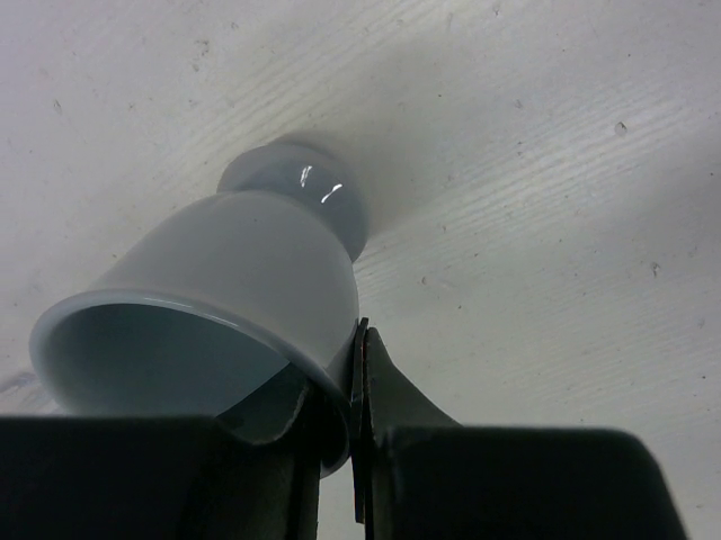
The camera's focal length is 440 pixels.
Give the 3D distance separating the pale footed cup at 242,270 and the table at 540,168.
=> approx. 13.4 cm
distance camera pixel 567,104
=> approx. 16.6 cm
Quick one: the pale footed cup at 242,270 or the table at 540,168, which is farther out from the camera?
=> the table
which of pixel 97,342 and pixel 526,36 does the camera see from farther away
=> pixel 526,36
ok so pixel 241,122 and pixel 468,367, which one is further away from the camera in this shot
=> pixel 468,367
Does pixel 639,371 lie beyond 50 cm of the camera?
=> no
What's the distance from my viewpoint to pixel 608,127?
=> approx. 16.8 cm
